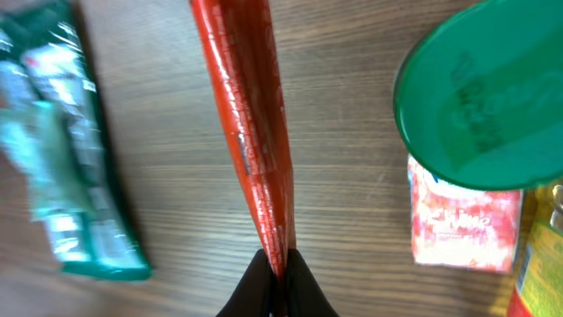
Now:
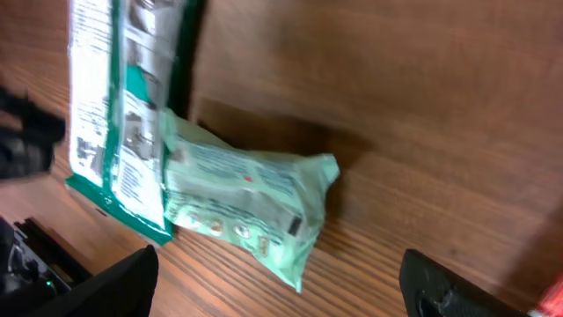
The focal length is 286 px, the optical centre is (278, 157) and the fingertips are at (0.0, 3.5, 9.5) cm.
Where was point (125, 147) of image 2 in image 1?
[94, 222]
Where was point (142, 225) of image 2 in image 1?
[127, 274]
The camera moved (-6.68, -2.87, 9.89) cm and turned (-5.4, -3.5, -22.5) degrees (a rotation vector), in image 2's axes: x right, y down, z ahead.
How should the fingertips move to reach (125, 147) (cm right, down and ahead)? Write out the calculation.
Same point in image 1: (94, 222)
Lens distortion: small
Corrected for the turn = (94, 222) rotated by (5.4, 3.5, 22.5) degrees = (113, 125)
Disparity in y = 125 - 147 = -22 px
Pixels from centre = 125 - 157 = -32 px
Depth = (focal length × move down - pixels from centre × move ahead) / disparity = (286 × (-2.87) - (-32) × 9.89) / (-22) = (-820.82 - (-316.48)) / (-22) = -504.34 / (-22) = 22.9 cm
Right of the camera = (x - centre x) × depth / focal length = (125 - 278) × 22.9 / 286 = -12.3 cm
Down from the camera = (y - centre y) × depth / focal length = (147 - 157) × 22.9 / 286 = -0.8 cm
Offset = (right, down, depth) - fingertips = (-12.3, -0.8, 22.9) - (0.0, 3.5, 9.5) = (-12.3, -4.3, 13.4) cm
Between the fingers? no
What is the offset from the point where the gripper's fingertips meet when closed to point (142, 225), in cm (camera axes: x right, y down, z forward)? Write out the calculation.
Same point in image 1: (127, 274)
Lens distortion: small
Corrected for the turn = (127, 274) rotated by (5.4, 3.5, 22.5) degrees = (125, 182)
Disparity in y = 182 - 225 = -43 px
Pixels from centre = 182 - 157 = 25 px
Depth = (focal length × move down - pixels from centre × move ahead) / disparity = (286 × (-2.87) - 25 × 9.89) / (-43) = (-820.82 - 247.25) / (-43) = -1068.07 / (-43) = 24.8 cm
Right of the camera ≈ -12.0 cm
Down from the camera ≈ 6.0 cm
Offset = (right, down, depth) - fingertips = (-12.0, 6.0, 24.8) - (0.0, 3.5, 9.5) = (-12.0, 2.5, 15.3) cm
Between the fingers? no
